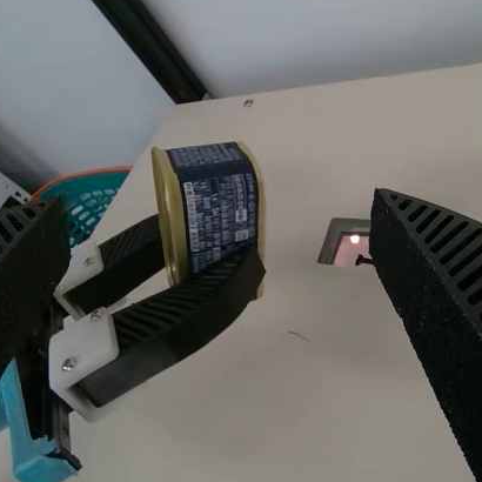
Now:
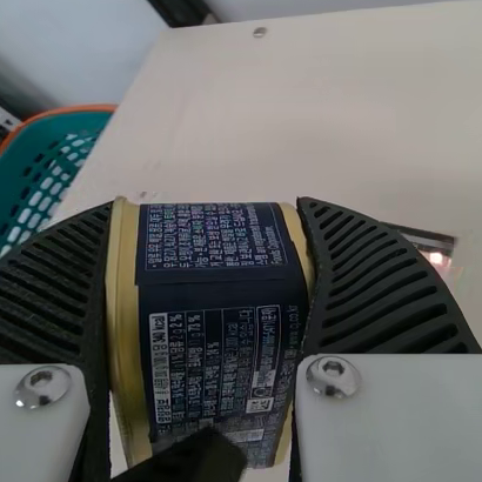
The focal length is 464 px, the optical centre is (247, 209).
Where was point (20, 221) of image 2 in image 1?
hidden
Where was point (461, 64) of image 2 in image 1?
[390, 114]
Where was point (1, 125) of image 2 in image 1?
[11, 196]
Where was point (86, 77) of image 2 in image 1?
[94, 150]
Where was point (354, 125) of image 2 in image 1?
[320, 159]
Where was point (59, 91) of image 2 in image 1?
[66, 165]
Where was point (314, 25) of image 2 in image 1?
[288, 96]
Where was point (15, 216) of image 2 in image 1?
hidden
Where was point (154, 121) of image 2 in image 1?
hidden
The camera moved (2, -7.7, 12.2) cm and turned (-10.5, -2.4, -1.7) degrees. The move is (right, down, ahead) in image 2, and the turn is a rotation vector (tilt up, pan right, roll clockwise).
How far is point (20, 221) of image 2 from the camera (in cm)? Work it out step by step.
Match in image 1: hidden, so can't triangulate
Depth ≈ 79.5 cm
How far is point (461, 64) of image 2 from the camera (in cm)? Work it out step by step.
Match in image 1: (390, 114)
Lens distortion: small
Corrected for the turn = (390, 114) rotated by (10.5, 2.4, 1.7) degrees = (425, 24)
Parallax in y = 24 − 64 = -40 px
Pixels from centre = 24 − 209 = -185 px
Depth = (focal length × move down − pixels from centre × move ahead) / parallax = (464 × (-7.7) − (-185) × 12.2) / (-40) = (-3572.8 − (-2257)) / (-40) = -1315.8 / (-40) = 32.9 cm
